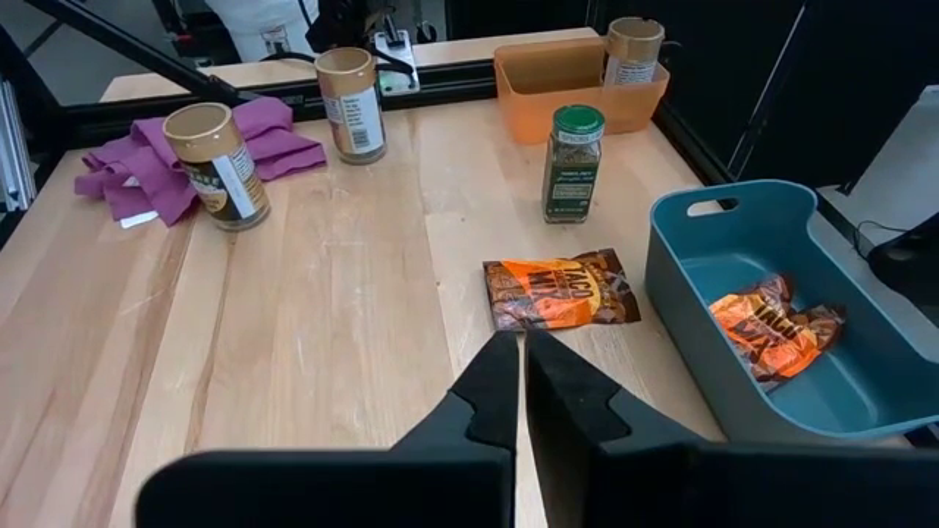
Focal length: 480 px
### What would you say the width of the green-lidded jar is?
a: 5 cm b: 2 cm
a

### Give an estimate of the overall length of the packet at pixel x=552, y=294.
a: 12 cm b: 19 cm
a

### Estimate, in the real 3D scene, the distance from the packet at pixel x=552, y=294 to the orange bin at pixel x=549, y=72.
a: 25 cm b: 18 cm c: 37 cm
c

### If you measured straight from the blue bin at pixel x=861, y=396 to the green-lidded jar at pixel x=572, y=166 with a ruler, what would you get?
a: 28 cm b: 8 cm c: 15 cm
a

### What depth would a depth sensor at the camera report for the packet at pixel x=552, y=294?
a: 64 cm b: 40 cm
b

